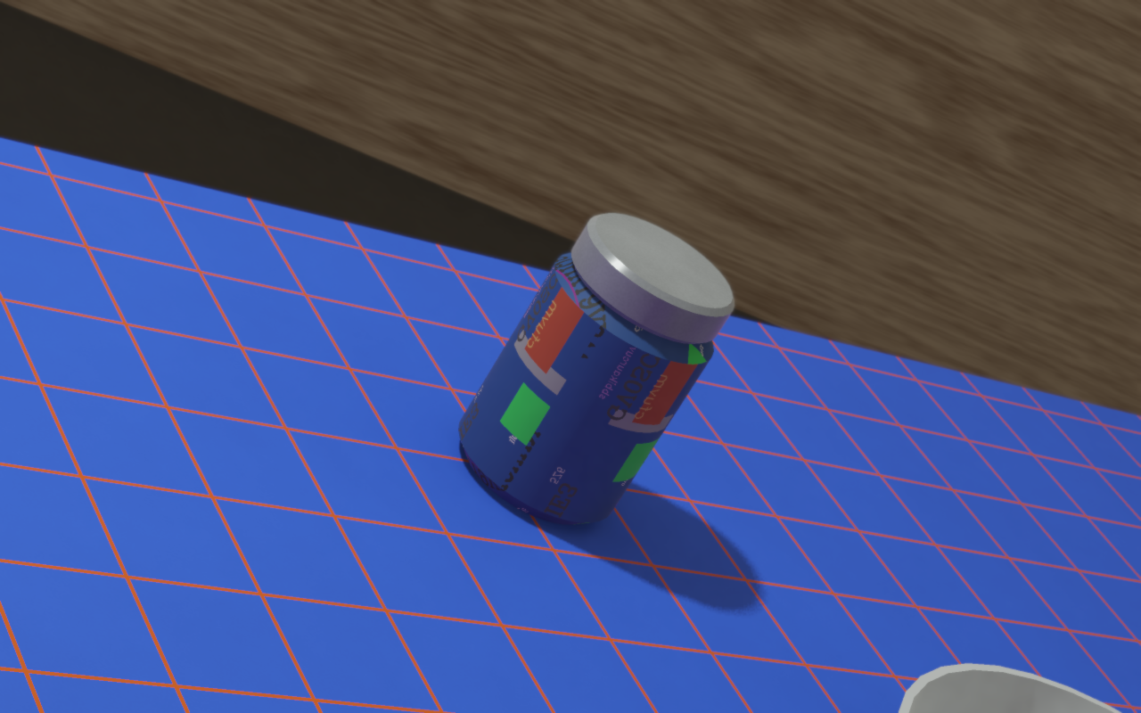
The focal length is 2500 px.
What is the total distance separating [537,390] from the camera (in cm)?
83.0

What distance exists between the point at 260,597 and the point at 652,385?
0.165 m

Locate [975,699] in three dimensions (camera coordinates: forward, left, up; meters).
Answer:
(0.806, -0.130, -0.110)

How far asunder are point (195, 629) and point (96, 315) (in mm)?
155

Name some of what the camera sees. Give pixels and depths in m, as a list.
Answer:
- jar (595,370): 0.820 m

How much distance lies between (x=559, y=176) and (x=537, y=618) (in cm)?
288.0

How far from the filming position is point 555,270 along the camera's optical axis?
0.834 m

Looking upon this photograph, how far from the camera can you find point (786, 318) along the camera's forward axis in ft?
12.623

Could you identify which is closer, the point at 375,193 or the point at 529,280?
the point at 529,280

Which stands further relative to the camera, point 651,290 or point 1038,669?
point 1038,669

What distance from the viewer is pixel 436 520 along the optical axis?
0.814 metres

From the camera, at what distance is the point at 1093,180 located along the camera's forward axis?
380.9 cm

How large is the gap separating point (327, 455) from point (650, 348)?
0.111 m

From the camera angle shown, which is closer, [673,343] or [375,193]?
[673,343]

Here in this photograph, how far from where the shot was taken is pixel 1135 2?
12.008 feet

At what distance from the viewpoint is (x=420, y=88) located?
3.543 m

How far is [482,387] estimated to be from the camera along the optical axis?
856mm

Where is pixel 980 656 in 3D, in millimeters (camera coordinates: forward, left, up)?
(940, -154, -113)
